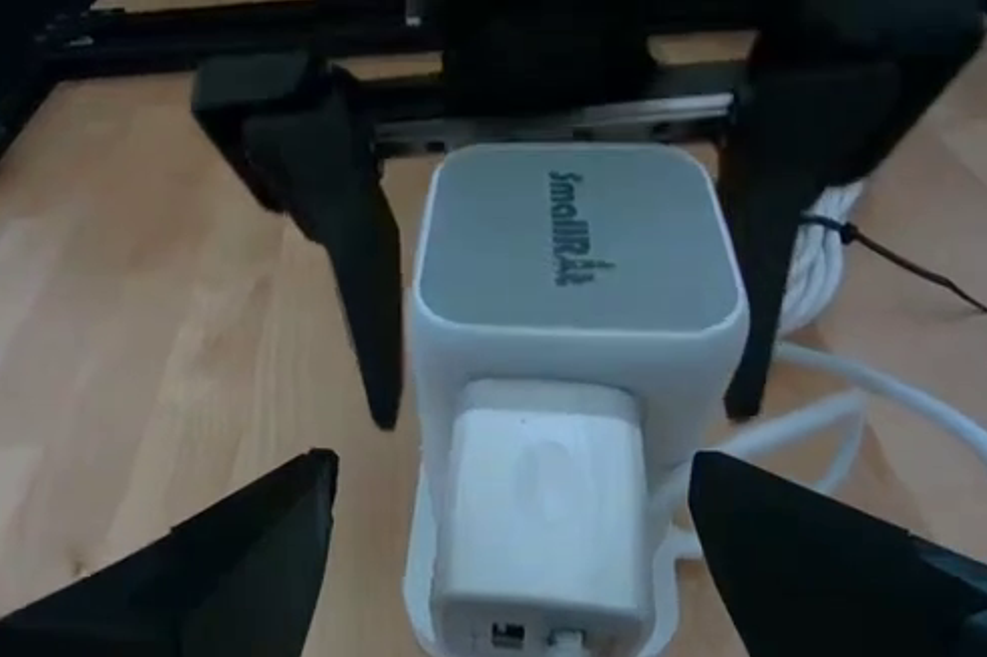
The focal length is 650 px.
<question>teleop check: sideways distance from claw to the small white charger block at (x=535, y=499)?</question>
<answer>right by 0.004 m</answer>
